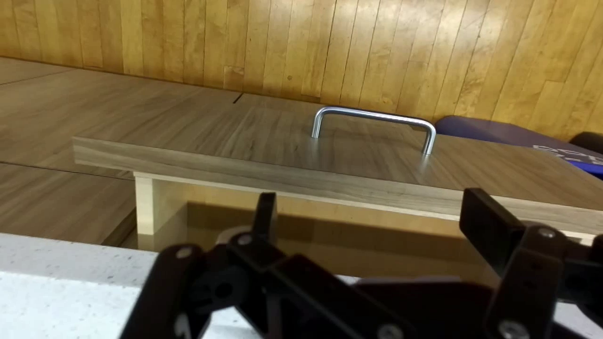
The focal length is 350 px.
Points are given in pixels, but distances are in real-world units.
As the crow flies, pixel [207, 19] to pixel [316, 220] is 76 centimetres.
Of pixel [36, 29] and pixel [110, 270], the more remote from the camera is pixel [36, 29].
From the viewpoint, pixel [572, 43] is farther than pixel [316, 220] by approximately 53 centimetres.
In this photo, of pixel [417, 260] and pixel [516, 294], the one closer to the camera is pixel [516, 294].
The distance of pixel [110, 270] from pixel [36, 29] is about 104 centimetres.
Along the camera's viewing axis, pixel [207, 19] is 92 centimetres out.
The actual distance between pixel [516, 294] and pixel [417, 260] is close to 33 centimetres.
